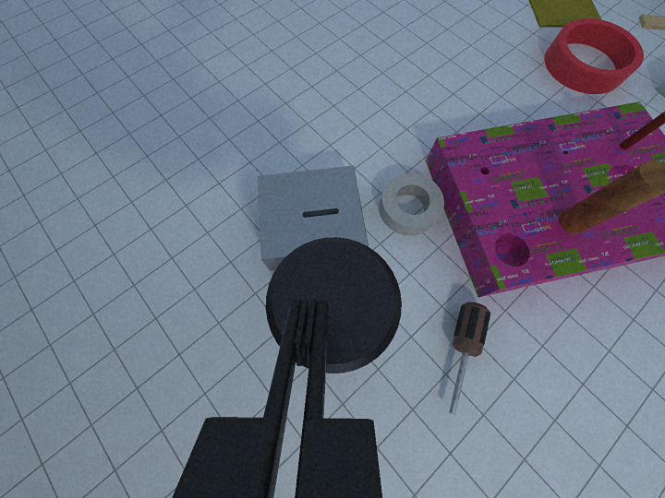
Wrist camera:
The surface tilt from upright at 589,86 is 0 deg.
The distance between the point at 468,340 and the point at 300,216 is 168mm.
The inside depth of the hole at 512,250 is 14mm.
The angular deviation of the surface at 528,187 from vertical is 90 deg.
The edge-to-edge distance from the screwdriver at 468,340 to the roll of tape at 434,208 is 74mm.
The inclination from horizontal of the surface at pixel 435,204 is 0 deg.
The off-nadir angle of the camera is 20 deg.
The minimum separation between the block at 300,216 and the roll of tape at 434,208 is 23mm.
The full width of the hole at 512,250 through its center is 28mm.
